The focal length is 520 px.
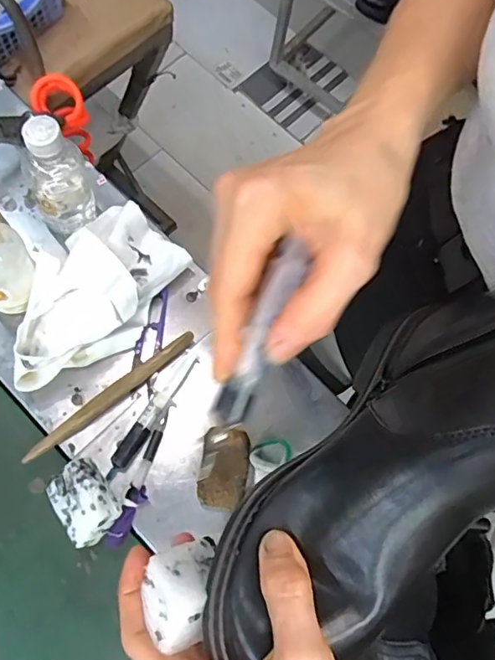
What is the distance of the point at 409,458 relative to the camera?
237mm

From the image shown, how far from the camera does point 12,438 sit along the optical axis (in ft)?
1.680

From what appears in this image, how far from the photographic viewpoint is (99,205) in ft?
1.870

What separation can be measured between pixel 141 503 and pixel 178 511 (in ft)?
0.124

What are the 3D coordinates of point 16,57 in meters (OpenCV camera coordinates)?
(-0.308, -0.360, 0.672)

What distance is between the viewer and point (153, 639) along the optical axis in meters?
0.232

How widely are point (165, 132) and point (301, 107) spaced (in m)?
0.432

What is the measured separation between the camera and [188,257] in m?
0.533

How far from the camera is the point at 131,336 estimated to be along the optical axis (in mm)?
516

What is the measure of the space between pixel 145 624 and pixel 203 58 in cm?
173.1

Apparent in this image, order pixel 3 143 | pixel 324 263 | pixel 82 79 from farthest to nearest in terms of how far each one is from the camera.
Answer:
pixel 82 79, pixel 3 143, pixel 324 263

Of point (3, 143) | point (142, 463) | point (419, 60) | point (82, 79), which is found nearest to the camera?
point (419, 60)

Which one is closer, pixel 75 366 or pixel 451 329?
pixel 451 329

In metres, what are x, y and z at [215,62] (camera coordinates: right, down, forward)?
(-0.109, -0.833, 1.652)

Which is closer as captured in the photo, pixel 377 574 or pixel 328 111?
pixel 377 574

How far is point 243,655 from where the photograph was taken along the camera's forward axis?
0.224 m

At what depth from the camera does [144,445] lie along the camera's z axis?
490mm

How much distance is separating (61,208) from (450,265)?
0.355m

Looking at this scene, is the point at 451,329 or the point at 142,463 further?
the point at 142,463

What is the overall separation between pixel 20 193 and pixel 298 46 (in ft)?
4.220

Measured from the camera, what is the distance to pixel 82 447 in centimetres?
48.6

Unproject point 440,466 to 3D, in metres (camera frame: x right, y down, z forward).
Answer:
(0.080, 0.058, 0.227)

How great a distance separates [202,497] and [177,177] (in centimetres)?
125.3
